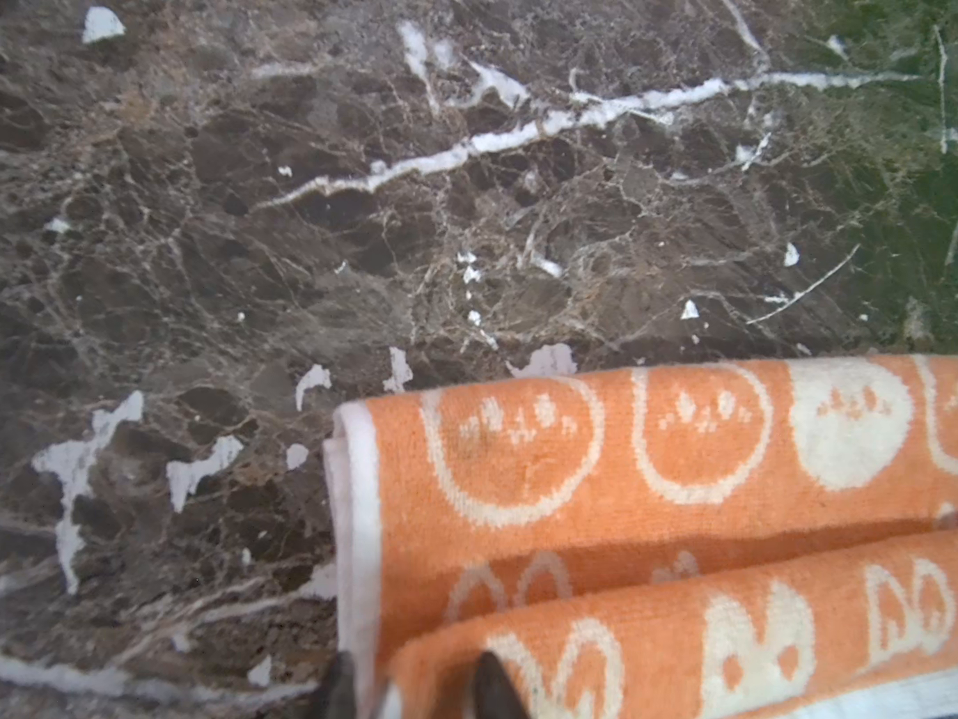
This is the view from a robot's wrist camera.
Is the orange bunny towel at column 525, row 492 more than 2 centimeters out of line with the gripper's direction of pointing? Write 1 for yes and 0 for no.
1
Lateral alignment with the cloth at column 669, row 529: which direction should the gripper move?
Right
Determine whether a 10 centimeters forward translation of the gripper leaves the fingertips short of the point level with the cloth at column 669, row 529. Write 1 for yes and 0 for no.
0
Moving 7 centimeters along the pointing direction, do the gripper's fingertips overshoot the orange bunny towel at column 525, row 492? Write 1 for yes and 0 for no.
1
